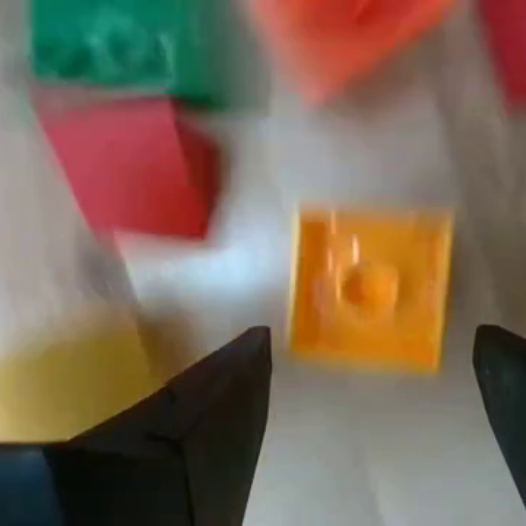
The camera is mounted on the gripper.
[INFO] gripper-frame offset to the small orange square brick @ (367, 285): 0.2 cm left, 1.5 cm up and 0.1 cm forward
